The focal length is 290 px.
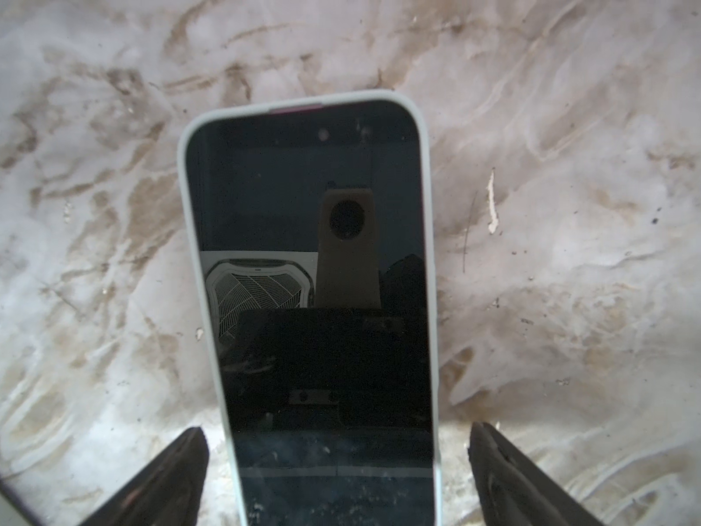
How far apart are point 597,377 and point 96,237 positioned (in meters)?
0.185

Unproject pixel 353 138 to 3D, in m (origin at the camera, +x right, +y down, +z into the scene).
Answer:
(0.001, -0.037, 0.097)

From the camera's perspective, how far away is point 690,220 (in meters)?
0.104

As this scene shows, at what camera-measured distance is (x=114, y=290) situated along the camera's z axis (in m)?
0.102

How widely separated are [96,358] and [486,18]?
0.171 meters

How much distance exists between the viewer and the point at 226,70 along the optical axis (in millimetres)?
94

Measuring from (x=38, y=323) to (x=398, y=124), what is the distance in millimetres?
144

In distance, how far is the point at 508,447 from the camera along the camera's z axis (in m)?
0.080

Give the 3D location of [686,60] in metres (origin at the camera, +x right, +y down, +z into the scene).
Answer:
(0.102, -0.058, 0.097)

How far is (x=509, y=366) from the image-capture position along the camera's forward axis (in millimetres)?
109

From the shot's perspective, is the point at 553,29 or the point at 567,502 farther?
the point at 553,29

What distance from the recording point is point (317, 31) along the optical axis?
3.69 inches

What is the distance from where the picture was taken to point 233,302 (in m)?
0.102

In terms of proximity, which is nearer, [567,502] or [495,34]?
[567,502]

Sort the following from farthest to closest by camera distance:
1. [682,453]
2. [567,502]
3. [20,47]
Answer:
1. [682,453]
2. [20,47]
3. [567,502]

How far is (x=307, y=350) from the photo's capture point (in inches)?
4.06

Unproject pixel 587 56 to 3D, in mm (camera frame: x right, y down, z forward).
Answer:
(72, -59, 97)

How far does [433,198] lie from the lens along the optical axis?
3.97 inches

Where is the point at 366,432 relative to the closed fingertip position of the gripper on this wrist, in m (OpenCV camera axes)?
(0.010, 0.003, 0.014)

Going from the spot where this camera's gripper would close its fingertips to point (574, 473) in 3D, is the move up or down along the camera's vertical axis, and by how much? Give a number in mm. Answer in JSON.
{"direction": "down", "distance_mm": 21}

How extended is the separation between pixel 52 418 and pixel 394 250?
145mm

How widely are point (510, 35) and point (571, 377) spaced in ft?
0.360

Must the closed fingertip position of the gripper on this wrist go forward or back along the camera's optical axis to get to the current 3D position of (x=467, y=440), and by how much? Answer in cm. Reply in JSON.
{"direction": "forward", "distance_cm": 2.1}

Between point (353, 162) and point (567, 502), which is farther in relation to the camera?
point (353, 162)

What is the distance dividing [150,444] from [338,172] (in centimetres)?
12.1

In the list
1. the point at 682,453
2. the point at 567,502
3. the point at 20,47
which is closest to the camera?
the point at 567,502

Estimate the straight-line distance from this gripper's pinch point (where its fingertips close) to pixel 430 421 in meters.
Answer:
0.036
